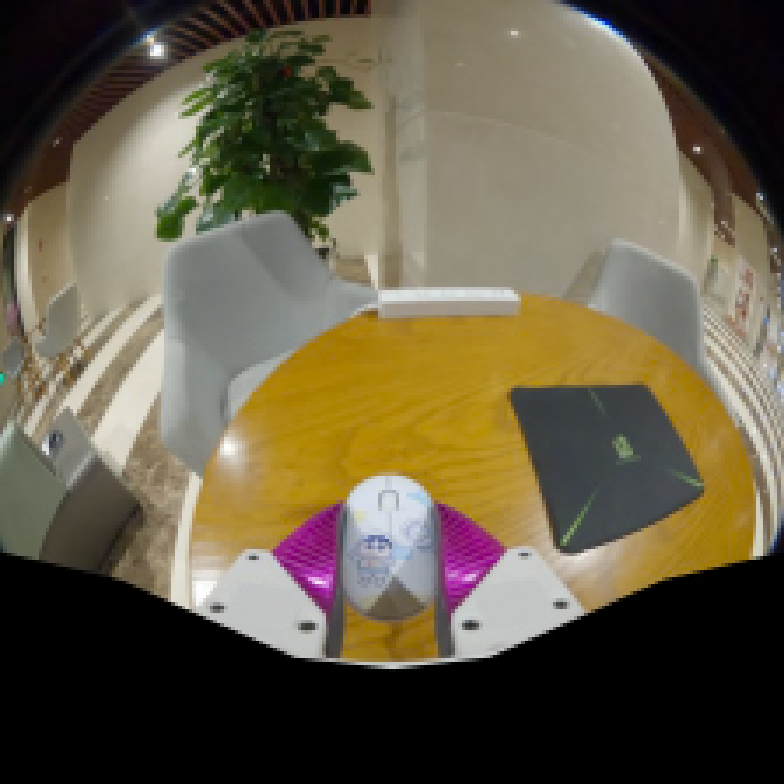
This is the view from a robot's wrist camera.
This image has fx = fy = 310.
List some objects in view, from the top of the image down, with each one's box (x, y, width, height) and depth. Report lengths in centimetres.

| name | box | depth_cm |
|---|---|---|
| gray chair | [161, 214, 217, 262] | 85.3 |
| white power strip | [378, 287, 144, 31] | 46.2 |
| black mouse pad | [511, 385, 193, 168] | 24.8 |

